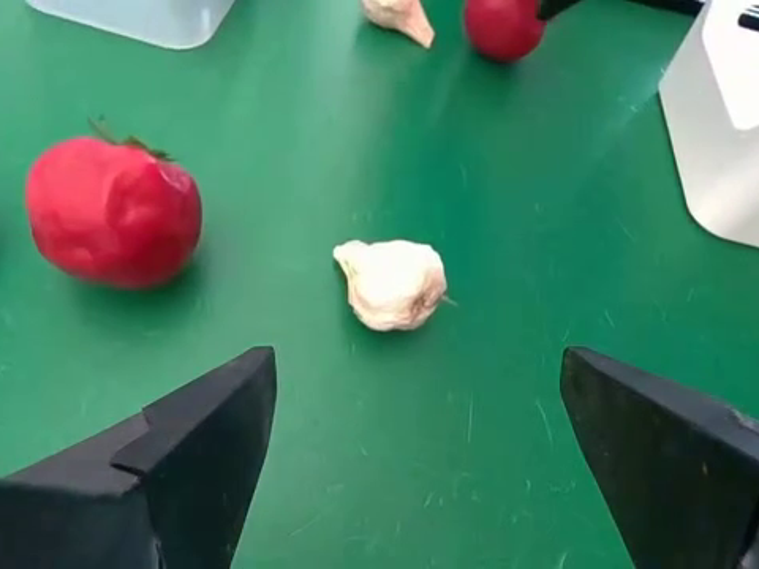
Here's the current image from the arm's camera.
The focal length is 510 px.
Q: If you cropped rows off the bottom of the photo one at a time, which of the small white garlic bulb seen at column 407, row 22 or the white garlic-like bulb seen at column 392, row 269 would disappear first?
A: The white garlic-like bulb.
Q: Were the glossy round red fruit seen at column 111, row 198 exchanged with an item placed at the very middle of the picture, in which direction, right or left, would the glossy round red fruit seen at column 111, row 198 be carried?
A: Right.
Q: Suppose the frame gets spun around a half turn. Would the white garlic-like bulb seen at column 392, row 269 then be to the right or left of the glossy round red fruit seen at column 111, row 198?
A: Left.
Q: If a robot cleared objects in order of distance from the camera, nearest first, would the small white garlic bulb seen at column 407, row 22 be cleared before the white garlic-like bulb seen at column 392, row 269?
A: No.
